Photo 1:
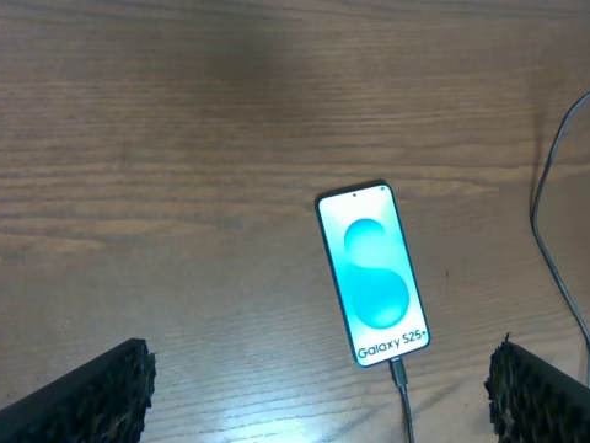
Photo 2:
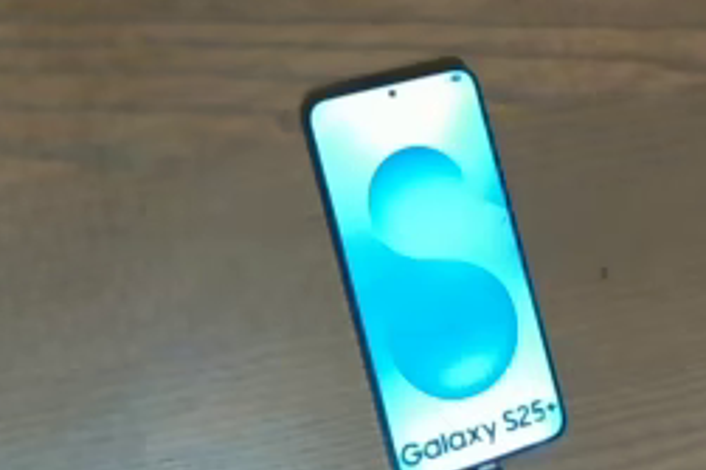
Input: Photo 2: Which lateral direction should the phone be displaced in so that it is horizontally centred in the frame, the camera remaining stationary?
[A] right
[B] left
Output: B
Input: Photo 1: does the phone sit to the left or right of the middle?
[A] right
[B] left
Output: A
